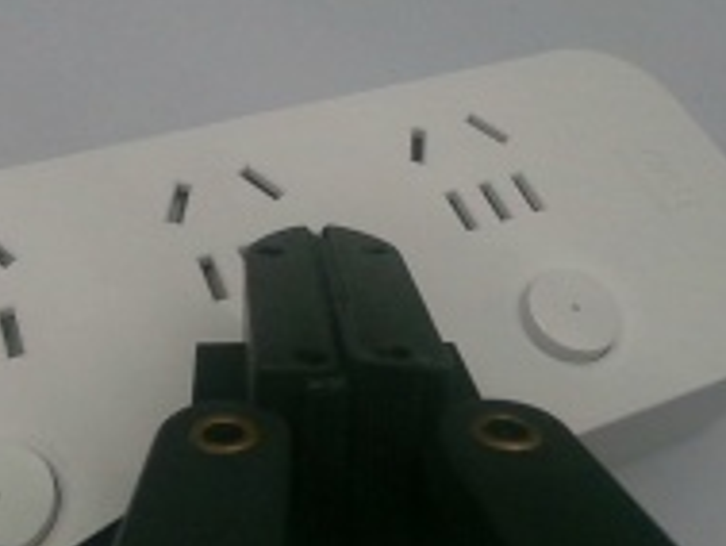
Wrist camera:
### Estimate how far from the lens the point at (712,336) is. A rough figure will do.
about 5in

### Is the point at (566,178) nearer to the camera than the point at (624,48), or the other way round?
the point at (566,178)

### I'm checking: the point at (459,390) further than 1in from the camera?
yes

